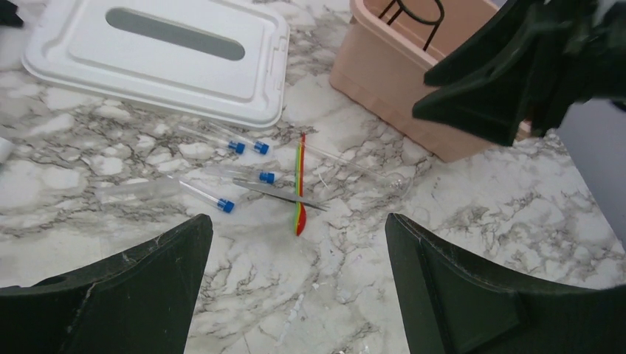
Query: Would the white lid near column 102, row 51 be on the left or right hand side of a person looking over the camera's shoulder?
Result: left
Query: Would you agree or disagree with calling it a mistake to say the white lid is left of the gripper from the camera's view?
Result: disagree
